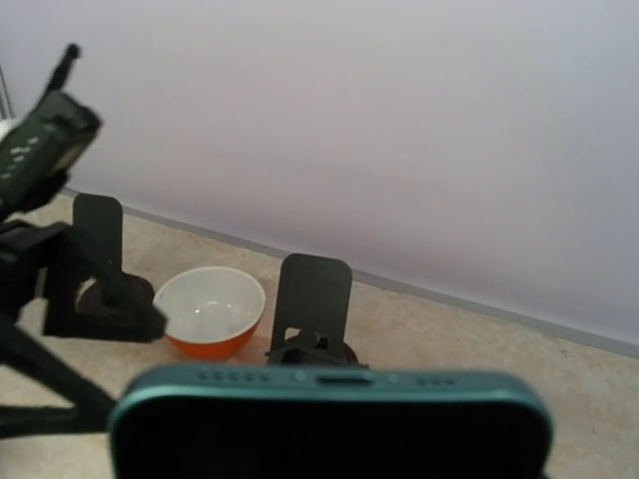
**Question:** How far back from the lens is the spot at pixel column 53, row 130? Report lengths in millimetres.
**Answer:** about 195 mm

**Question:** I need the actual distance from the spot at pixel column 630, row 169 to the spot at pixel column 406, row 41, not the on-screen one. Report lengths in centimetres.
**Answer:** about 26.6 cm

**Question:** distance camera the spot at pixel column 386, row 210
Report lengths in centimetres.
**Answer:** about 61.6 cm

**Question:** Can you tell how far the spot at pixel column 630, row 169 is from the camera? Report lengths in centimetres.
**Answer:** about 46.9 cm

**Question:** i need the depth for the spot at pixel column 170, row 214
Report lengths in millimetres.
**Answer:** about 775 mm

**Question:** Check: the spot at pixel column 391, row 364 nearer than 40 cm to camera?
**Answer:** nope

